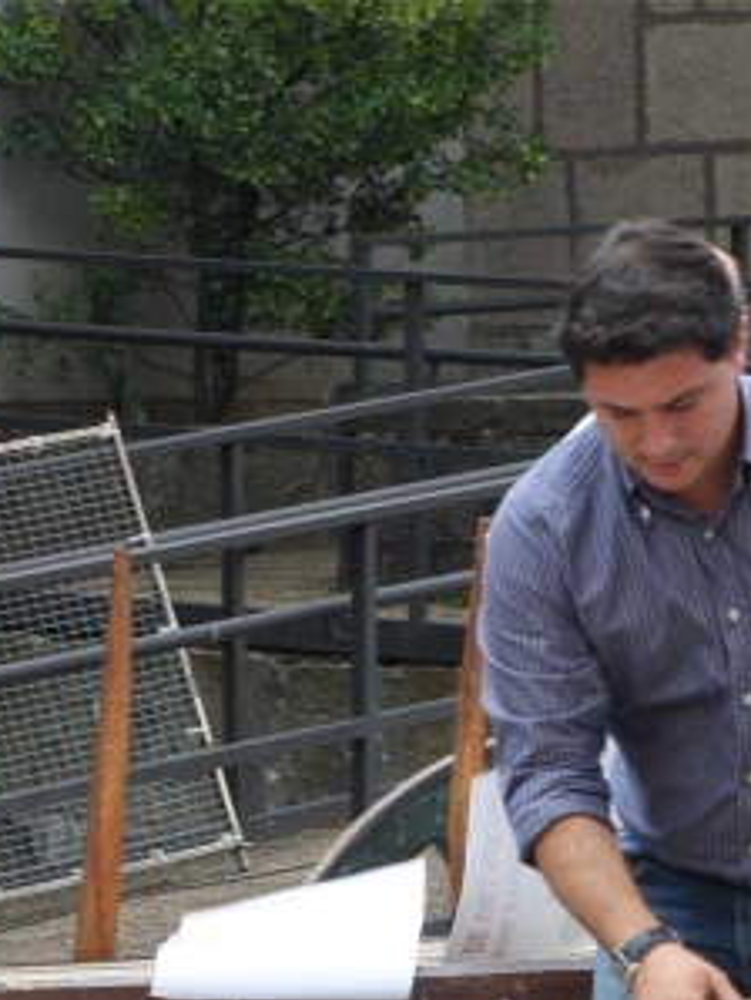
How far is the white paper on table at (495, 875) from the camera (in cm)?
1428.1
